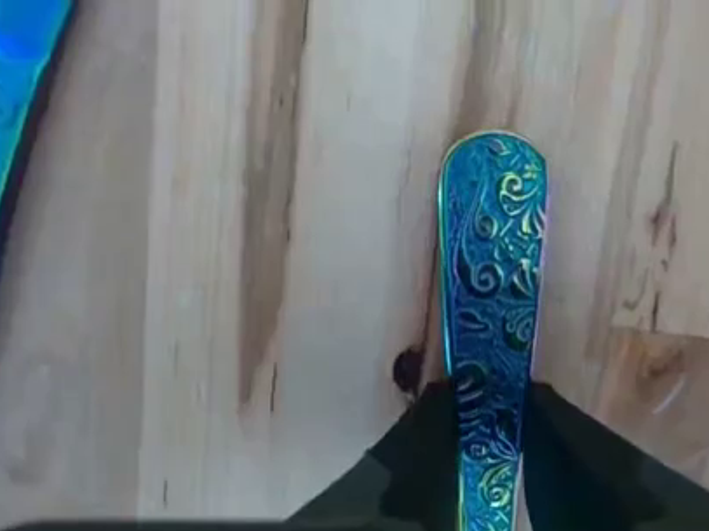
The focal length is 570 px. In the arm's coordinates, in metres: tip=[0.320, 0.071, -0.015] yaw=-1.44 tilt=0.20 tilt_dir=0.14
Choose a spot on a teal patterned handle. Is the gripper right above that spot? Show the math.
Teal patterned handle: at (493, 228)
Going straight down, the gripper lands at: (493, 407)
Error right in the picture: about -0.001 m
Error up in the picture: about 0.034 m
Picture right, in the arm's axes = (cos(yaw), sin(yaw)) = (cos(-1.44), sin(-1.44)) = (0.130, -0.991)
Picture up, in the arm's axes = (-sin(yaw), cos(yaw)) = (0.991, 0.130)
Move = error right * picture right + error up * picture up = -0.001 * (0.130, -0.991) + 0.034 * (0.991, 0.130) = (0.034, 0.005) m
Goal = tip + move = (0.320, 0.071) + (0.034, 0.005) = (0.354, 0.076) m
Length of the move = sqrt(0.034^2 + 0.005^2) = 0.034 m
Lined up (within 0.02 m)? 0.034 >= 0.02, so no
